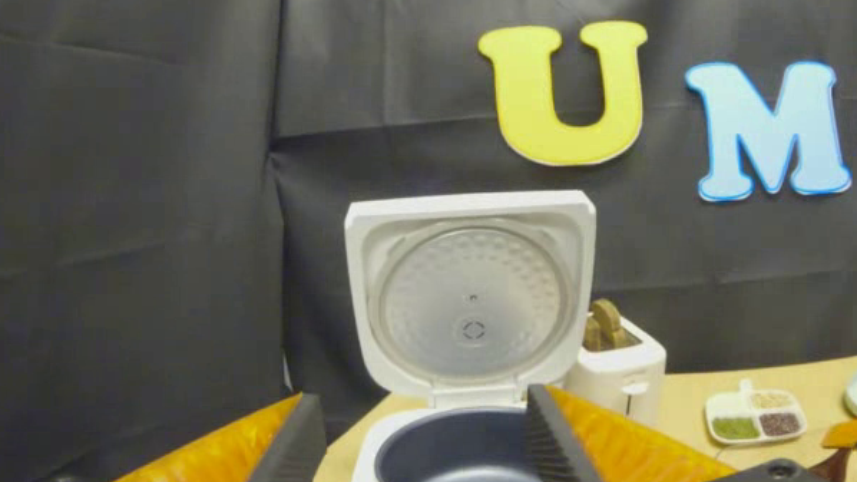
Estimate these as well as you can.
(1) Ignore everything else; how wide is the lid at <470, 264>? Spell it out.
Solution: Twenty-six centimetres
(2) what depth is the lid at <470, 264> at
Spell it out.
Solution: Forty-seven centimetres
